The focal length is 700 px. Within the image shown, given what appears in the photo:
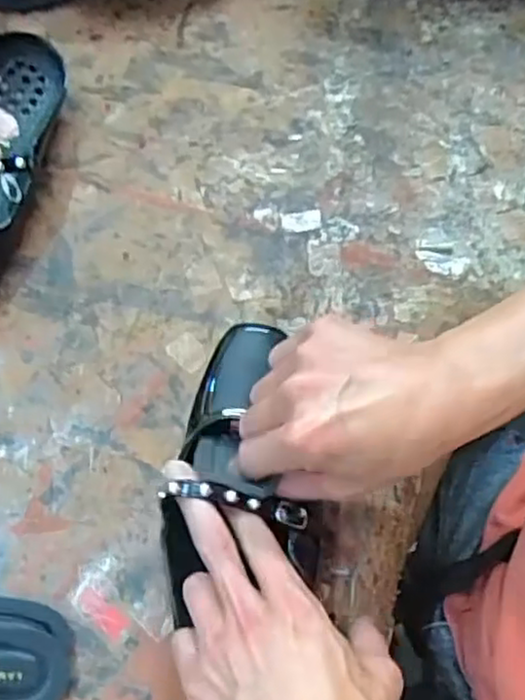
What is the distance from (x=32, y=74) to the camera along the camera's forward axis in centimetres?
56.0

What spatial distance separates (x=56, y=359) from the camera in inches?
18.83

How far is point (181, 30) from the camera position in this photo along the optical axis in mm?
631

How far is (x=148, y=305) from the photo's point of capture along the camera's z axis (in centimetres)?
49.9

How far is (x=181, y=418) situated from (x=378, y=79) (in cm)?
33.0

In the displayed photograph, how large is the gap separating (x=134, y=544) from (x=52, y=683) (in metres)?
0.094

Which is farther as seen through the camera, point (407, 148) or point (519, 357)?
point (407, 148)

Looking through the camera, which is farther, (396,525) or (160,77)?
(160,77)

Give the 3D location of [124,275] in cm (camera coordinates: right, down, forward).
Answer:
(-9.9, -5.0, 50.9)

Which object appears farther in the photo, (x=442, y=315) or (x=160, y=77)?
(x=160, y=77)

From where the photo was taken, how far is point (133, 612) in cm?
39.4

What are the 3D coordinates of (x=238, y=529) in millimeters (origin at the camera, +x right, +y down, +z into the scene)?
(-13, 98, 367)

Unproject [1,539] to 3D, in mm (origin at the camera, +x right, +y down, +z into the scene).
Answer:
(-162, 117, 412)

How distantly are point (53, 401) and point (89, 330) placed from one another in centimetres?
5.8

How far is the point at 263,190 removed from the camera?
544mm

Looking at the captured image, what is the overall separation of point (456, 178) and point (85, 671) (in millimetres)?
437

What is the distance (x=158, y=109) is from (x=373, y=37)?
7.57 inches

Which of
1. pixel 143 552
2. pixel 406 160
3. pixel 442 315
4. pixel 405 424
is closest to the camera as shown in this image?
pixel 405 424

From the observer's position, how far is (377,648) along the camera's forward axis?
0.352 m

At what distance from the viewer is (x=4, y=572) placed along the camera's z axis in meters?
0.399

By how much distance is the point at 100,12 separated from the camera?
0.637 meters

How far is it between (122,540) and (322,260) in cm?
24.2

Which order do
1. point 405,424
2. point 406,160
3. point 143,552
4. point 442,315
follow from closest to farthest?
point 405,424 < point 143,552 < point 442,315 < point 406,160
